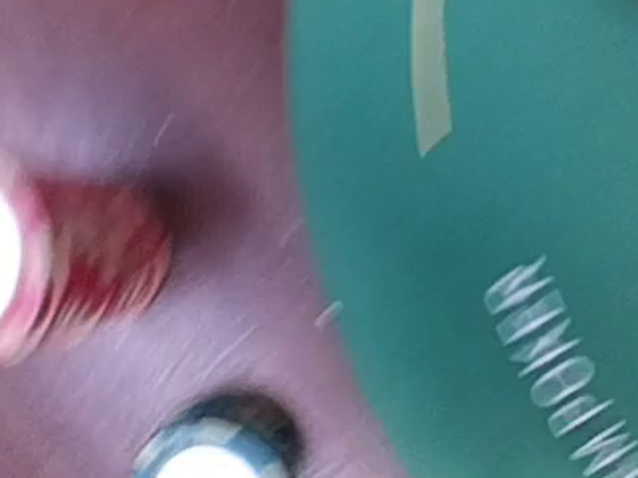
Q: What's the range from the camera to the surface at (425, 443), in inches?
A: About 6.8 in
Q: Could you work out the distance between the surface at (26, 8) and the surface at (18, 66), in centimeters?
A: About 1.7 cm
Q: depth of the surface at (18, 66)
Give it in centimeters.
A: About 18.2 cm
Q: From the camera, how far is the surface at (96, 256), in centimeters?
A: About 13.7 cm
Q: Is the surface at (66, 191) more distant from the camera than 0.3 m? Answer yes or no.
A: No
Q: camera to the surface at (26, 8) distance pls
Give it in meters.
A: About 0.181 m
